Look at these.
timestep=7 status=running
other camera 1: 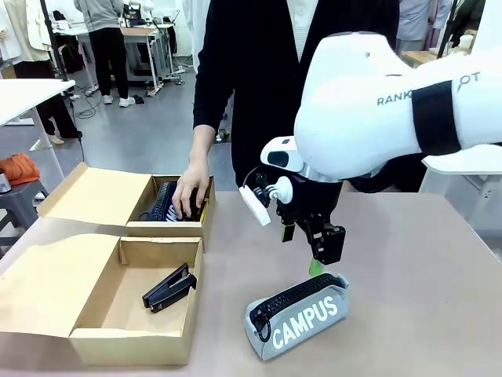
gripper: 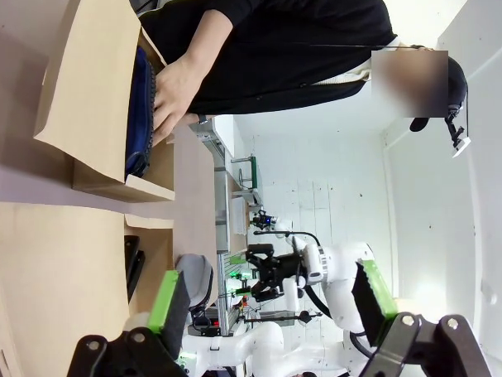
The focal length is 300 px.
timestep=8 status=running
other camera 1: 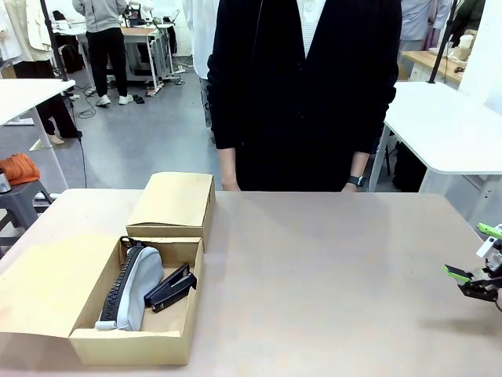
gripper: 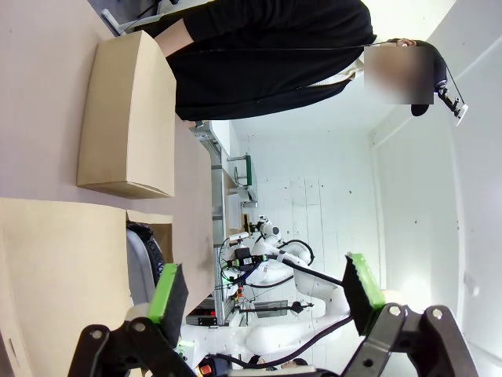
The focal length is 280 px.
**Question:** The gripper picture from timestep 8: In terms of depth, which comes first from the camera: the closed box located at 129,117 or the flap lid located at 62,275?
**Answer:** The flap lid.

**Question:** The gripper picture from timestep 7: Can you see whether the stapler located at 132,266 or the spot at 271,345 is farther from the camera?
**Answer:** The spot at 271,345.

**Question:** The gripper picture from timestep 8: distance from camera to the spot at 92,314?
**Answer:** 23.9 cm.

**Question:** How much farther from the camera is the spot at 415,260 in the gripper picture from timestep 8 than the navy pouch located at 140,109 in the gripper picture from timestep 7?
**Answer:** 213.8 cm.

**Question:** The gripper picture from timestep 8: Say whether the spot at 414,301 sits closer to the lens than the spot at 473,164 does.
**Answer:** Nope.

